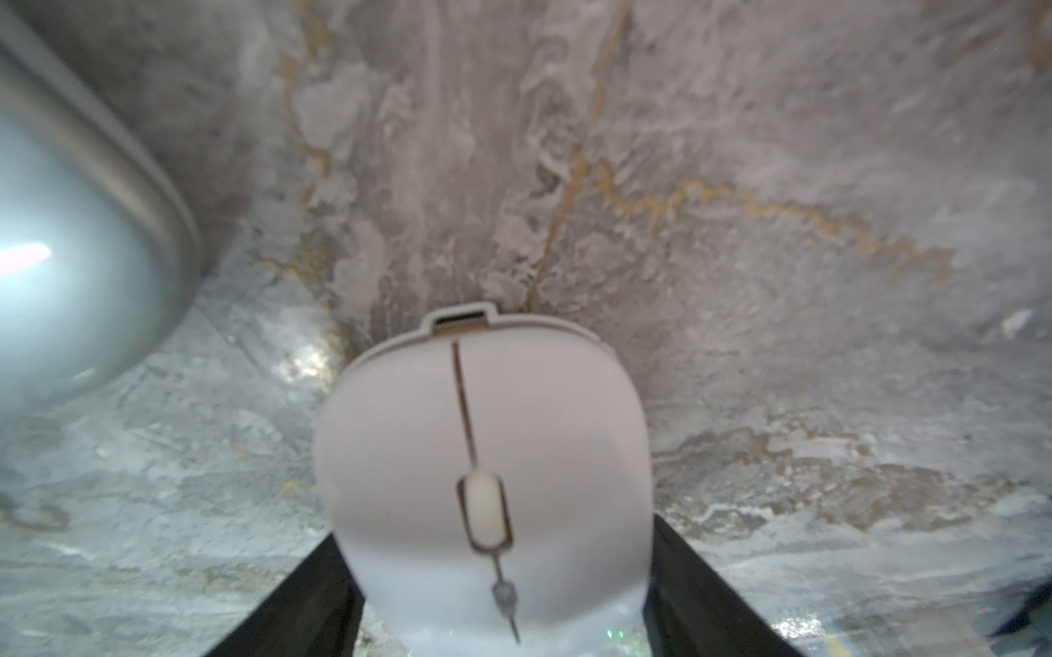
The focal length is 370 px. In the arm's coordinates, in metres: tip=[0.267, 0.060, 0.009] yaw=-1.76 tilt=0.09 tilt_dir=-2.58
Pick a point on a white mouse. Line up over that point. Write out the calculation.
White mouse: at (484, 444)
Spot straight below the gripper: (506, 517)
Error right in the image ≈ -0.005 m
Error up in the image ≈ 0.048 m
Image right, in the arm's axes = (cos(yaw), sin(yaw)) = (cos(-1.76), sin(-1.76)) = (-0.188, -0.982)
Image up, in the arm's axes = (-sin(yaw), cos(yaw)) = (0.982, -0.188)
Move = error right × image right + error up × image up = -0.005 × (-0.188, -0.982) + 0.048 × (0.982, -0.188) = (0.048, -0.004) m
Target = tip + move = (0.267, 0.060) + (0.048, -0.004) = (0.315, 0.056) m
Distance to move = √(0.048² + (-0.004)²) = 0.048 m
Lined up before the move (within 0.02 m)? 0.048 ≥ 0.02, so no
